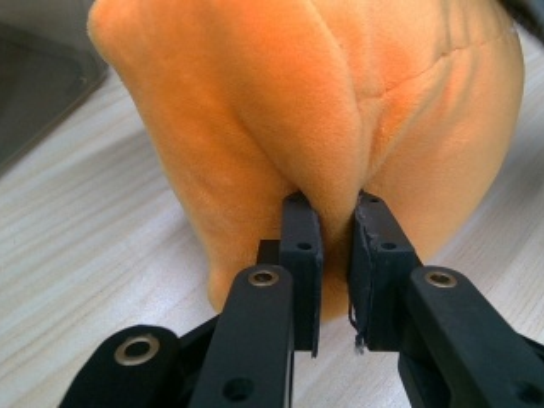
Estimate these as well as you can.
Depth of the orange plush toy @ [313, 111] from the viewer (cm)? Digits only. 8.1
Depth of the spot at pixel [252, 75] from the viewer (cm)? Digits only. 8.1
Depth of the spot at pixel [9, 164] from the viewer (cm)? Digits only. 17.9
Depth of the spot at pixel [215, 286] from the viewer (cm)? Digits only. 12.0
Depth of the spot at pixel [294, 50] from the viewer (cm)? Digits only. 7.8
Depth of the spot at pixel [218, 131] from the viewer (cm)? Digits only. 9.3
